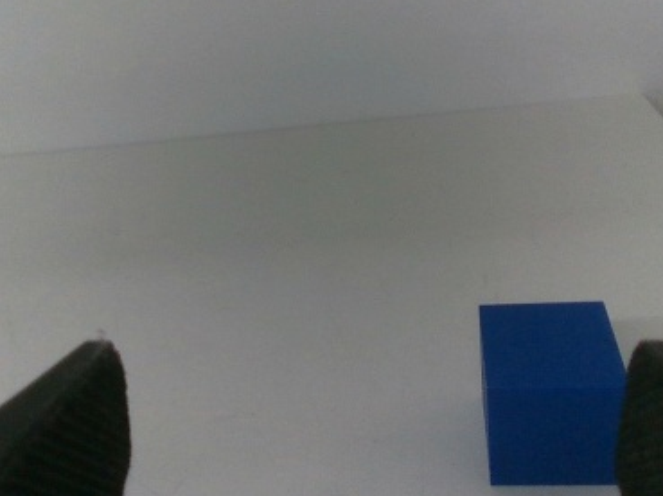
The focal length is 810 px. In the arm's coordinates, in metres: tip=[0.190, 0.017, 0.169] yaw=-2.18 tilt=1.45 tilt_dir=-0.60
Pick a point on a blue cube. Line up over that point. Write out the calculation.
Blue cube: at (552, 390)
Going straight down, the gripper lands: below the image
Error right in the image ≈ 0.062 m
Error up in the image ≈ 0.132 m
Image right, in the arm's axes = (cos(yaw), sin(yaw)) = (cos(-2.18), sin(-2.18)) = (-0.572, -0.820)
Image up, in the arm's axes = (-sin(yaw), cos(yaw)) = (0.820, -0.572)
Move = error right * image right + error up * image up = 0.062 * (-0.572, -0.820) + 0.132 * (0.820, -0.572) = (0.073, -0.126) m
Goal = tip + move = (0.190, 0.017) + (0.073, -0.126) = (0.263, -0.109) m
Distance to move = sqrt(0.073^2 + (-0.126)^2) = 0.146 m
Lined up to begin with (within 0.02 m)? 0.146 >= 0.02, so no
